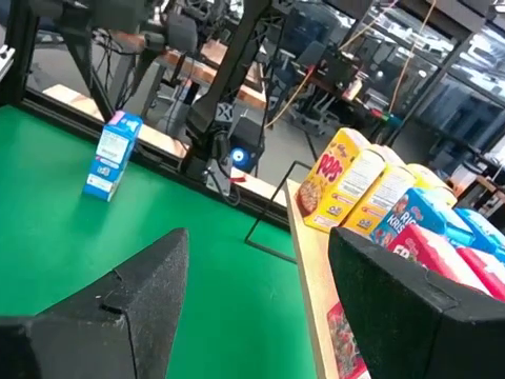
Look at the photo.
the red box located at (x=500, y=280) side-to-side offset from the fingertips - Right 7.4 in
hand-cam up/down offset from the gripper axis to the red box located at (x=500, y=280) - Down 3.8 in
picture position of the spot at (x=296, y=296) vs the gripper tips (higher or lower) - Lower
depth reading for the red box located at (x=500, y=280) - 9.9 in
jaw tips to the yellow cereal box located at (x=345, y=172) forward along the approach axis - 12.1 in
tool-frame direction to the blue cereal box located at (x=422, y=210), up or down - Down
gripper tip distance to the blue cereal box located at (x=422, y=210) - 12.0 in
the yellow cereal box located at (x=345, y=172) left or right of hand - Right
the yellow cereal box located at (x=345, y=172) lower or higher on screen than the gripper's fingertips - Higher
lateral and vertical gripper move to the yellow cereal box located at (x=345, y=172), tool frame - Right 5.0 in / down 3.0 in
